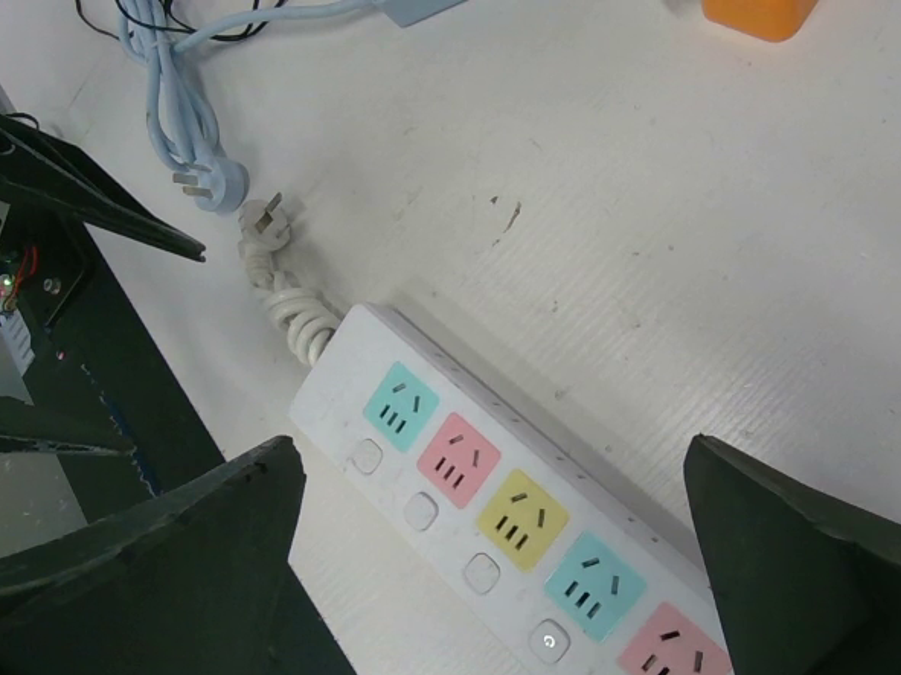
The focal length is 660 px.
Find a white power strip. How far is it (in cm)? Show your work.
Pixel: (587, 595)
Edge pixels: (463, 600), (590, 479)
Size in pixels = sqrt((590 - 463)**2 + (600 - 479)**2) = 175 px
Actual size ~ 7.9 cm
Depth = focal length * actual size / size in pixels = 660 * 7.9 / 175 = 29.8 cm
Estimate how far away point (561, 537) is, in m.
0.280
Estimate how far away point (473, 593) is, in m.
0.294
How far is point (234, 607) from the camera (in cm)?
11.1
